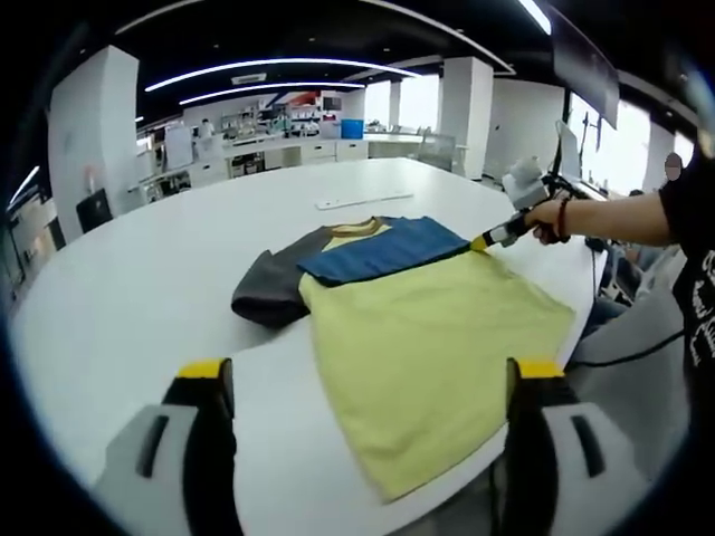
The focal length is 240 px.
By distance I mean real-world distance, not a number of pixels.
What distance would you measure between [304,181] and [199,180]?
175.1 centimetres

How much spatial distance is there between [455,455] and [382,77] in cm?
786.8

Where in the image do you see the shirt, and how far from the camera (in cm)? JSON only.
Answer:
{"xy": [430, 335], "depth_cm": 26.5}

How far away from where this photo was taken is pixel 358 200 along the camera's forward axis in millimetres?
638

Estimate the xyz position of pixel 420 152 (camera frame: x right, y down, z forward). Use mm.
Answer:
(706, -1465, 2840)

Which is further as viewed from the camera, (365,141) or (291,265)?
(365,141)

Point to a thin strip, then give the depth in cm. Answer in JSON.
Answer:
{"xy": [358, 202], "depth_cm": 62.5}

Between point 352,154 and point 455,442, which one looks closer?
point 455,442

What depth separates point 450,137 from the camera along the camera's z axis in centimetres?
264.6

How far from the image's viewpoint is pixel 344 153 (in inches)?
95.93

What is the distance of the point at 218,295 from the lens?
0.306 metres

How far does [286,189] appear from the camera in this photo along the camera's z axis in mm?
738

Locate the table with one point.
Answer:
(123,279)

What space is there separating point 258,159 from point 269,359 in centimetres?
512.9

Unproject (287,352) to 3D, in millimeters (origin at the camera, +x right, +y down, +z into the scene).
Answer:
(-89, 100, 240)

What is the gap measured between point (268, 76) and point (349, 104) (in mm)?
2745

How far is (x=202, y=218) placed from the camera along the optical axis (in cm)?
54.7

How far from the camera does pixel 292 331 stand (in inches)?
10.46

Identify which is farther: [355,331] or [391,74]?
[391,74]

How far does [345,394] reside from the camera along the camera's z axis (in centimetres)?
20.4
